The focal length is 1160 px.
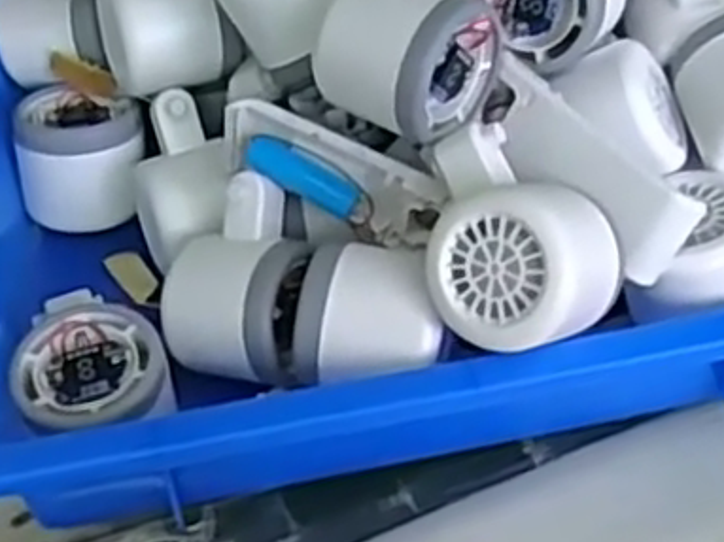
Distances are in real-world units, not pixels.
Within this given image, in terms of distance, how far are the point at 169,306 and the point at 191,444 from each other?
0.077 meters

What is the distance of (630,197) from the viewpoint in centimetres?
42.6

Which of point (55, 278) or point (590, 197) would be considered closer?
point (590, 197)

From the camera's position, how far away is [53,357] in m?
0.446

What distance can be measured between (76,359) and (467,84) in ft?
0.606

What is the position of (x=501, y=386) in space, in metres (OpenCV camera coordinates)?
(0.050, 0.040, 0.416)

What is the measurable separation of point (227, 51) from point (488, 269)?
179 millimetres

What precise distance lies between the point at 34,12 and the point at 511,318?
0.289 meters

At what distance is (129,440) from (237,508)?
7.4 cm

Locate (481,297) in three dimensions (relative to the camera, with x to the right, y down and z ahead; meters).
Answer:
(0.042, 0.009, 0.408)

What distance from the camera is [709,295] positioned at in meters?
0.444

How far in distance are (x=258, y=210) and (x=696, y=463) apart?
0.201 m

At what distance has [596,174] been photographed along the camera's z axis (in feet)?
1.415

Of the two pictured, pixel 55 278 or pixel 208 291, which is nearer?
pixel 208 291

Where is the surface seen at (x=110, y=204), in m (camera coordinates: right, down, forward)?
(-0.113, -0.030, 0.520)

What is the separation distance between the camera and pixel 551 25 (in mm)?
461

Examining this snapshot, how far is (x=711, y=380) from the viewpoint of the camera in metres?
0.474

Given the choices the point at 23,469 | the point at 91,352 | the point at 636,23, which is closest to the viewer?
the point at 23,469

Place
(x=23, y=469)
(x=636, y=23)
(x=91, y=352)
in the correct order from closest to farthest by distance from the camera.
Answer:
(x=23, y=469) → (x=91, y=352) → (x=636, y=23)

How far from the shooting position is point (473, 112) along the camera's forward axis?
452 mm

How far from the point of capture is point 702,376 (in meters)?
0.474

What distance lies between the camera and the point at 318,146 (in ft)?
1.516

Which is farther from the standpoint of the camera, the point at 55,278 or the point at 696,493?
the point at 55,278
